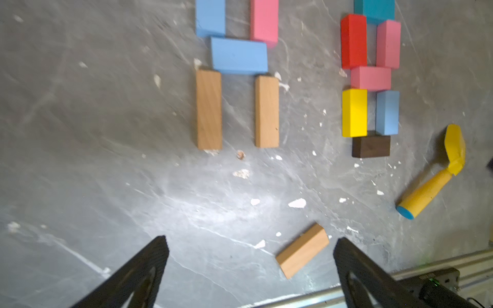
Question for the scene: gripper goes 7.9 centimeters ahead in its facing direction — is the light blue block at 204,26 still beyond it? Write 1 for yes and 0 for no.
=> 1
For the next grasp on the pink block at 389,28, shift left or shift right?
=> Right.
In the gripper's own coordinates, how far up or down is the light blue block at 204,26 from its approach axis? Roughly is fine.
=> 0.11 meters up.
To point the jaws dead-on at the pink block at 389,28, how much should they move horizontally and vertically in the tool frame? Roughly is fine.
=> 0.20 meters right; 0.12 meters up.
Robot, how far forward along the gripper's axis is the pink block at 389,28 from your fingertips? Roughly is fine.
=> 0.23 meters.
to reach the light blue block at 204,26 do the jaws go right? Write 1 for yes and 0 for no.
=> 0
